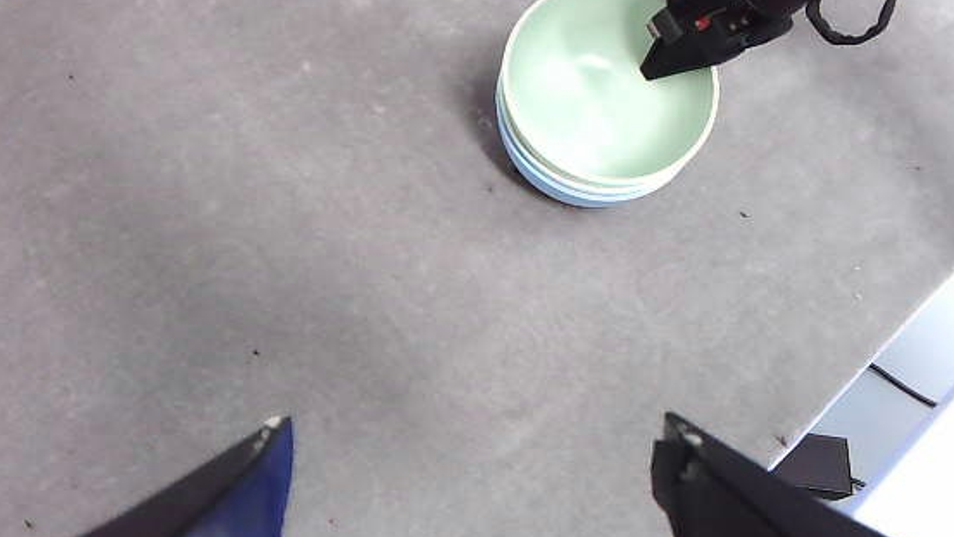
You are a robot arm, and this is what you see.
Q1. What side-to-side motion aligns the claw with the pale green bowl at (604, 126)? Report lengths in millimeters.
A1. right: 89

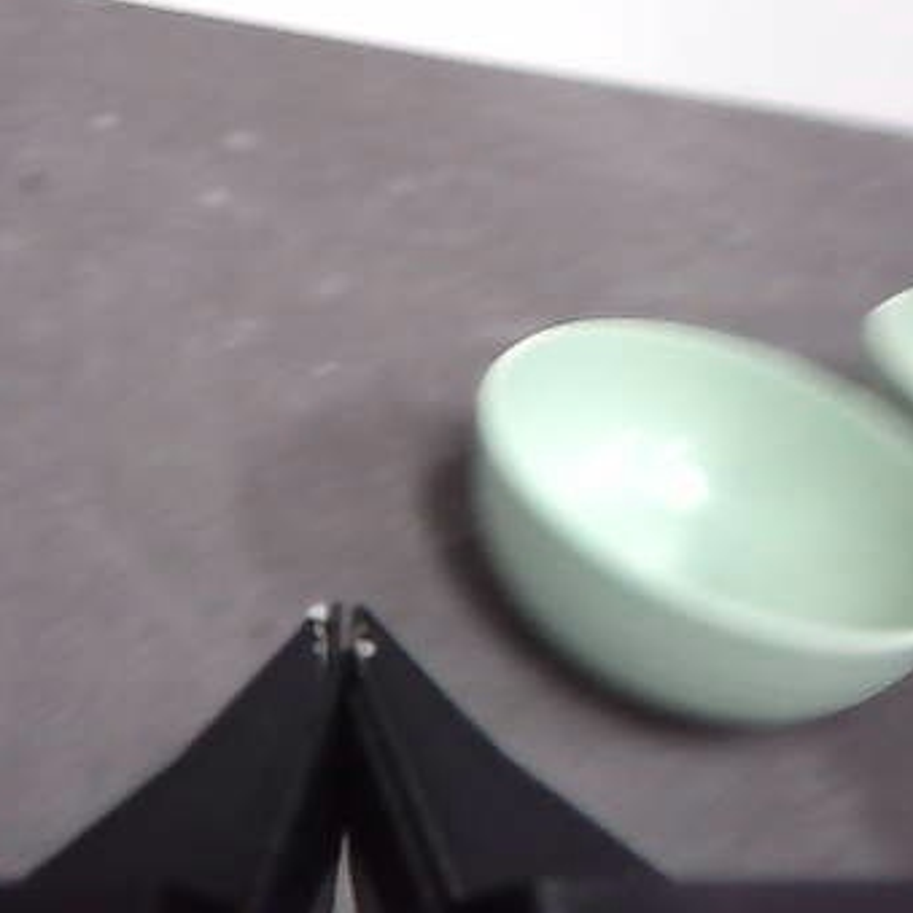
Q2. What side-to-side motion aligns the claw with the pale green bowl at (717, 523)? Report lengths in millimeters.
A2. right: 117

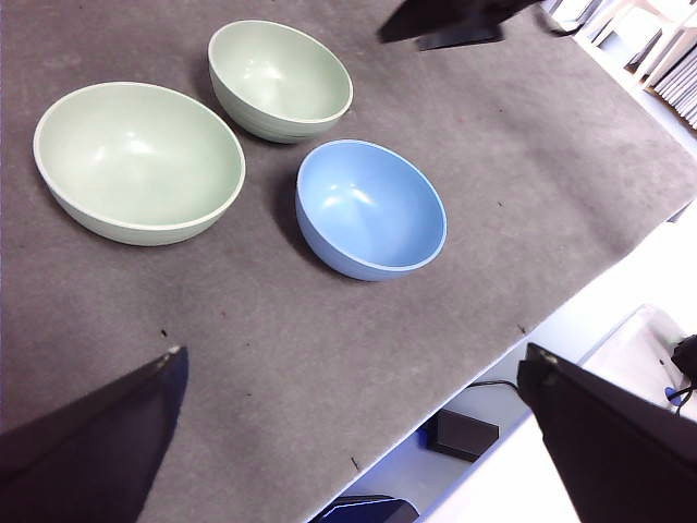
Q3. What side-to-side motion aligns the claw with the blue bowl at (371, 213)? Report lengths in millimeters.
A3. right: 15

